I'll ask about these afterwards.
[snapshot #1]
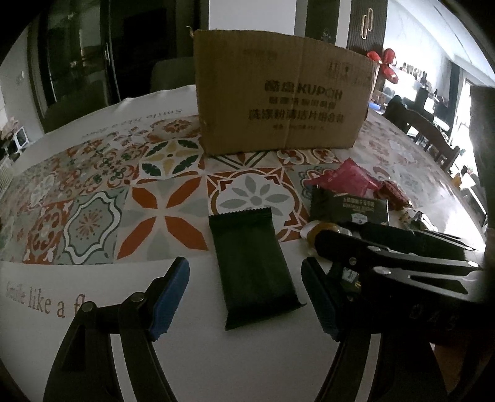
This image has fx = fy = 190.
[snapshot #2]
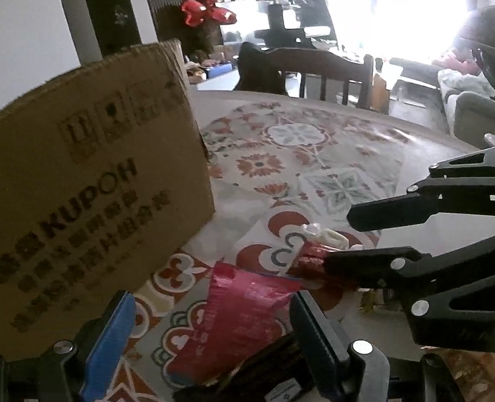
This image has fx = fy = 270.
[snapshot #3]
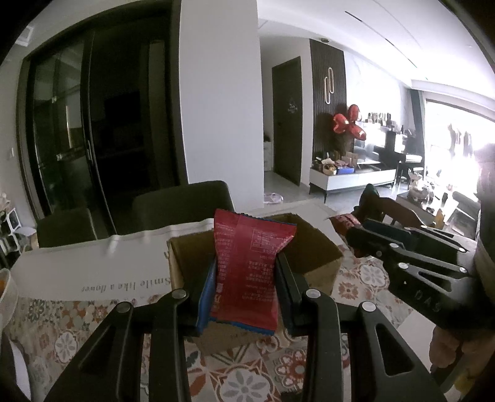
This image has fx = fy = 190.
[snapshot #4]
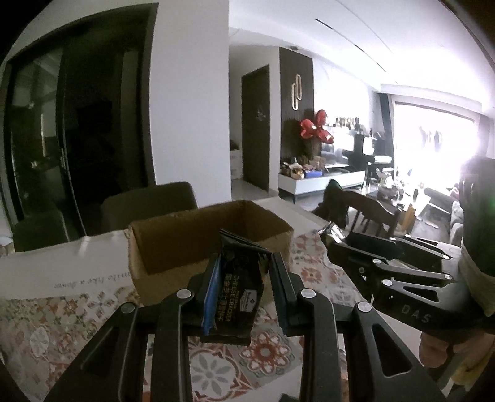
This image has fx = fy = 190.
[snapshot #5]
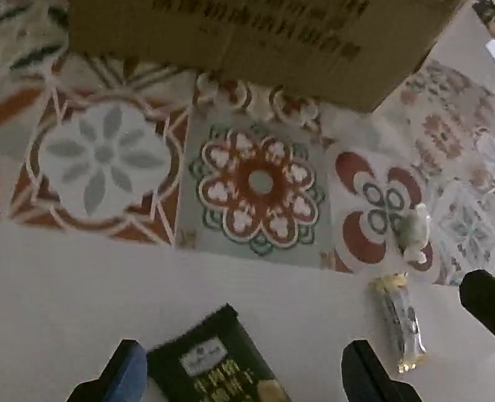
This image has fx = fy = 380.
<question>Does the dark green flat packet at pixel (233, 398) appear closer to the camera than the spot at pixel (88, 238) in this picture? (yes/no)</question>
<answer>Yes.</answer>
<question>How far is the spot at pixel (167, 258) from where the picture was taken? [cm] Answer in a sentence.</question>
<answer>Along the camera's viewing axis, the spot at pixel (167, 258) is 18.3 cm out.</answer>
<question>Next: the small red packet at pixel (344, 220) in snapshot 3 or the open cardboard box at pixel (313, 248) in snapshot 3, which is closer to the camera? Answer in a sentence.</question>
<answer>Between the small red packet at pixel (344, 220) in snapshot 3 and the open cardboard box at pixel (313, 248) in snapshot 3, the one more in the foreground is the small red packet.</answer>
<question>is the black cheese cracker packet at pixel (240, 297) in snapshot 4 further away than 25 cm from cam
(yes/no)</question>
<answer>No.</answer>
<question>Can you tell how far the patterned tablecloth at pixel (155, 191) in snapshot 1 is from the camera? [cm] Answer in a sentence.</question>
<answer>Seen from the camera, the patterned tablecloth at pixel (155, 191) in snapshot 1 lies at a depth of 18.6 cm.</answer>
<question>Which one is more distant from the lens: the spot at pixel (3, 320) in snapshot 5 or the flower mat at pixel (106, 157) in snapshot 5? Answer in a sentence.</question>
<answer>Comparing the spot at pixel (3, 320) in snapshot 5 with the flower mat at pixel (106, 157) in snapshot 5, the object at greater depth is the flower mat at pixel (106, 157) in snapshot 5.</answer>
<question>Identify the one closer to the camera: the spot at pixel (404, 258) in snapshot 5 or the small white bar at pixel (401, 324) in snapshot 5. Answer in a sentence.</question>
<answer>Out of the spot at pixel (404, 258) in snapshot 5 and the small white bar at pixel (401, 324) in snapshot 5, closest to the camera is the small white bar at pixel (401, 324) in snapshot 5.</answer>
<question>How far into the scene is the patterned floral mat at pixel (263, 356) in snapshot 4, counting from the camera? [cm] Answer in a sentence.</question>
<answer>Relative to the camera, the patterned floral mat at pixel (263, 356) in snapshot 4 sits at a depth of 22.3 cm.</answer>
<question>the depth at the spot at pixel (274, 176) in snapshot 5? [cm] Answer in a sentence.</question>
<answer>The spot at pixel (274, 176) in snapshot 5 has a depth from the camera of 22.9 cm.</answer>
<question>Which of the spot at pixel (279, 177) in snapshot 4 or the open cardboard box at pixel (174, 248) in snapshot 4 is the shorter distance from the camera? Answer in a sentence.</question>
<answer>When the spot at pixel (279, 177) in snapshot 4 and the open cardboard box at pixel (174, 248) in snapshot 4 are compared by distance to the camera, the closer is the open cardboard box at pixel (174, 248) in snapshot 4.</answer>
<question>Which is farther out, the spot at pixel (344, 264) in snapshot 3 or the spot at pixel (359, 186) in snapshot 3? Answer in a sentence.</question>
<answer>Of the spot at pixel (344, 264) in snapshot 3 and the spot at pixel (359, 186) in snapshot 3, the more distant from the viewpoint is the spot at pixel (359, 186) in snapshot 3.</answer>
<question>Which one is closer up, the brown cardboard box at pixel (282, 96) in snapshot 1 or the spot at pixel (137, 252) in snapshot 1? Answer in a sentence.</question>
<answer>Checking the brown cardboard box at pixel (282, 96) in snapshot 1 against the spot at pixel (137, 252) in snapshot 1, the one with less depth is the spot at pixel (137, 252) in snapshot 1.</answer>
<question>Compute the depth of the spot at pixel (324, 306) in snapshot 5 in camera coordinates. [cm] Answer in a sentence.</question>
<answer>The spot at pixel (324, 306) in snapshot 5 lies at roughly 19.8 cm from the camera.</answer>
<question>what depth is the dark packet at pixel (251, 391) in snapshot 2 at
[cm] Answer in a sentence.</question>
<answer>The dark packet at pixel (251, 391) in snapshot 2 sits 10.7 cm from the camera.</answer>
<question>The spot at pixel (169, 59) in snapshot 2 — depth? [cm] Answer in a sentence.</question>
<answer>As far as I can tell, the spot at pixel (169, 59) in snapshot 2 is 14.1 cm from the camera.</answer>
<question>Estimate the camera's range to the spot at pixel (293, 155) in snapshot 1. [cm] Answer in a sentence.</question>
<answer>Seen from the camera, the spot at pixel (293, 155) in snapshot 1 lies at a depth of 23.5 cm.</answer>
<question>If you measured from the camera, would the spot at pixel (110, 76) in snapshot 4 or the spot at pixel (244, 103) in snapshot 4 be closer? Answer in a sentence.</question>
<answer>The nearer to the camera, of the spot at pixel (110, 76) in snapshot 4 and the spot at pixel (244, 103) in snapshot 4, is the spot at pixel (110, 76) in snapshot 4.</answer>
